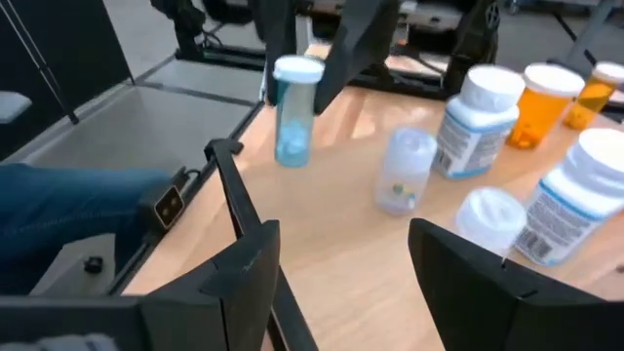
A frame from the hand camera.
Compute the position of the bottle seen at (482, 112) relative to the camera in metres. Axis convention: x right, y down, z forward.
[0.121, -0.046, 0.224]
